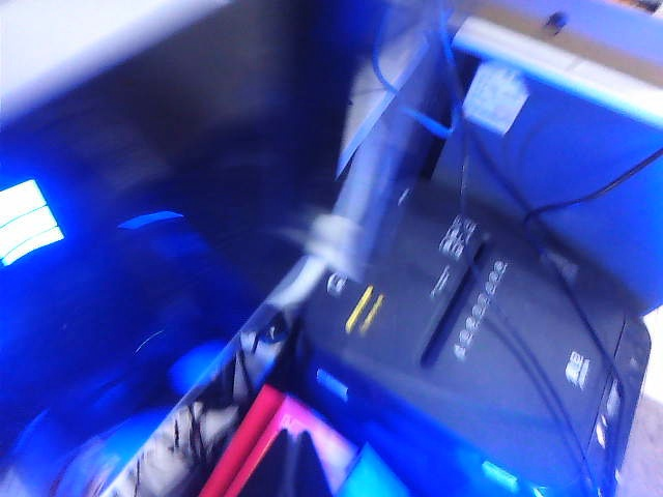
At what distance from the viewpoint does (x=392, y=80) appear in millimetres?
536

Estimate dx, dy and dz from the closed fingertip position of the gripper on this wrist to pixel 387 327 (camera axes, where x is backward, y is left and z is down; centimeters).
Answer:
(-53.3, -7.3, 6.7)

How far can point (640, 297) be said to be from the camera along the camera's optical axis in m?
0.72

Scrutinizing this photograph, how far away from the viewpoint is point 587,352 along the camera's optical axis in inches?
25.48

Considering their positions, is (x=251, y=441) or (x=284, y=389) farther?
(x=284, y=389)

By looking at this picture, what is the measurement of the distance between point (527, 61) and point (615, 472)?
1.659 feet

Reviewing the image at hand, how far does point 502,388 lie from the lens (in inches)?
23.91

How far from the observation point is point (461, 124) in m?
0.66

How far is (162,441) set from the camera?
0.66 meters

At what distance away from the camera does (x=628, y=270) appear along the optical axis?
2.276 ft

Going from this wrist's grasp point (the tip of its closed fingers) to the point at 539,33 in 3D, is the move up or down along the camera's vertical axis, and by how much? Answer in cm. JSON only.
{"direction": "up", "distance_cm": 29.0}

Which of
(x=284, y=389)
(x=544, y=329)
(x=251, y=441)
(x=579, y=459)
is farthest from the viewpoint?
(x=284, y=389)

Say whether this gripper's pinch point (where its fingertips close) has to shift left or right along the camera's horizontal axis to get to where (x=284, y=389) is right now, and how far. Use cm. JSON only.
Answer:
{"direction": "left", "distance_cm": 8.0}

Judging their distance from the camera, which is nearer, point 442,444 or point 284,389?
point 442,444

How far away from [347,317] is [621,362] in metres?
0.38

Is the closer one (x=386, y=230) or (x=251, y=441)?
(x=251, y=441)

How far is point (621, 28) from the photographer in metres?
0.50

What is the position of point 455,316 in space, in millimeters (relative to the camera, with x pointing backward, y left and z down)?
(-646, -158, 92)

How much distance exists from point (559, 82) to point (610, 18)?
0.08m

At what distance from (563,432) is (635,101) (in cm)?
40.0

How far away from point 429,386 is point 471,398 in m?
0.06

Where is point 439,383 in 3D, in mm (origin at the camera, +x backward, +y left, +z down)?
(-600, -127, 171)

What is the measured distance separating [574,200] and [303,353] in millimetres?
434

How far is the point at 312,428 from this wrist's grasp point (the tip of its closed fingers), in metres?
0.51

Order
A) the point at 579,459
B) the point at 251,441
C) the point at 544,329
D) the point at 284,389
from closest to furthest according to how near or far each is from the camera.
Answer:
the point at 251,441 < the point at 579,459 < the point at 544,329 < the point at 284,389

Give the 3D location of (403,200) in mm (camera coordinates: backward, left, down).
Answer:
(-736, -99, -78)

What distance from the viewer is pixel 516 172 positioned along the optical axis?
0.67 metres
